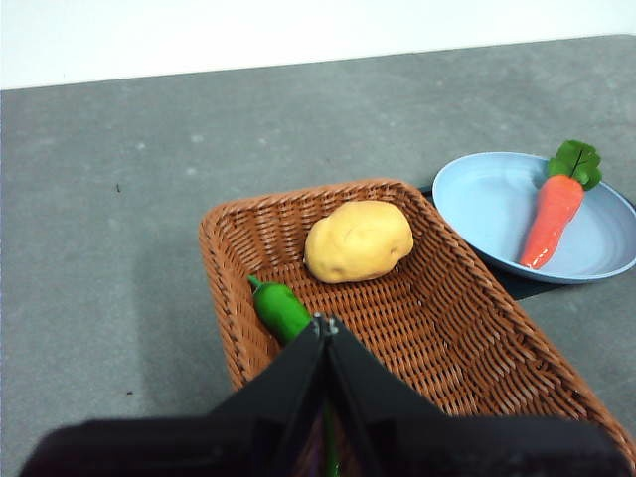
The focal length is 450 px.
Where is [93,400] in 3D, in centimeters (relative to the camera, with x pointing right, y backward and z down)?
(-15.8, -31.0, 11.1)

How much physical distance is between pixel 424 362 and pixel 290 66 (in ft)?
1.881

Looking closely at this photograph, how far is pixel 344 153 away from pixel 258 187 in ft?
0.412

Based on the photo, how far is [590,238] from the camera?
18.21 inches

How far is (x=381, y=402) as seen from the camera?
0.082 meters

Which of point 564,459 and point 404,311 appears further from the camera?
point 404,311

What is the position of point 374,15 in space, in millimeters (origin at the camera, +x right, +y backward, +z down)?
(80, -747, -369)

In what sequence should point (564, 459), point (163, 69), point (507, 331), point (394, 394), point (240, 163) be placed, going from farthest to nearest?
point (163, 69) → point (240, 163) → point (507, 331) → point (394, 394) → point (564, 459)

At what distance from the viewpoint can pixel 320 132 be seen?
594mm

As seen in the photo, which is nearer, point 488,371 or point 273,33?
point 488,371

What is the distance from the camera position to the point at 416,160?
560 mm

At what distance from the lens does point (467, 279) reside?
341 millimetres

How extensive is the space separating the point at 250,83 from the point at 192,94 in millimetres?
92

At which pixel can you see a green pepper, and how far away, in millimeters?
[280, 311], 323 millimeters

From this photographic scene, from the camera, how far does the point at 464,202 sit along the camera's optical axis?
493 mm

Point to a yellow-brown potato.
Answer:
(358, 241)

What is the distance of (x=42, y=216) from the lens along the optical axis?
44.1cm

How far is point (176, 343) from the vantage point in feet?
1.141

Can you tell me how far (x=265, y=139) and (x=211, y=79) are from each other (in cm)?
19.1
